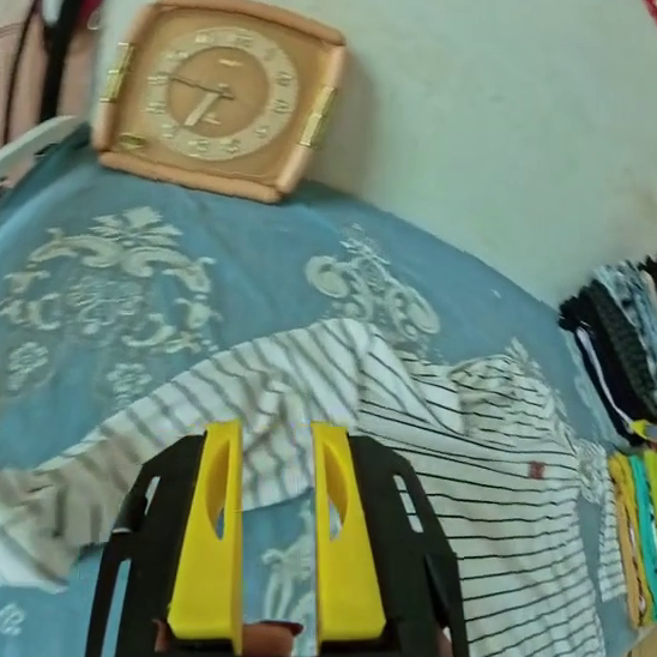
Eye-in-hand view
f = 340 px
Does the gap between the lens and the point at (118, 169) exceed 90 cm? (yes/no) no
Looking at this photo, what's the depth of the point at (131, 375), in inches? Its depth is about 14.3 in.
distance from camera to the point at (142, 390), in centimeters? Somewhere near 35.7 cm.
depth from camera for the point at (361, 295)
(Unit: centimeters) That's 66.7 cm.
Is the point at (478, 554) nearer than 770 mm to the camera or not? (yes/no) yes
